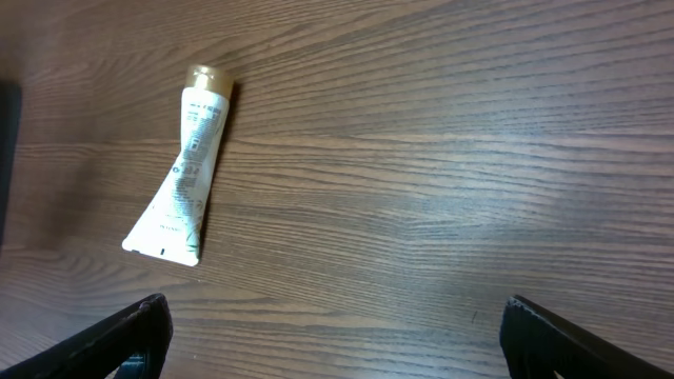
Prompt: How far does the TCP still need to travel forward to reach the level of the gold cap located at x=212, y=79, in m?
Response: Around 0.286 m

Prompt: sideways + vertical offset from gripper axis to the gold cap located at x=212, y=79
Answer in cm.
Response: Left 12.5 cm, then up 2.8 cm

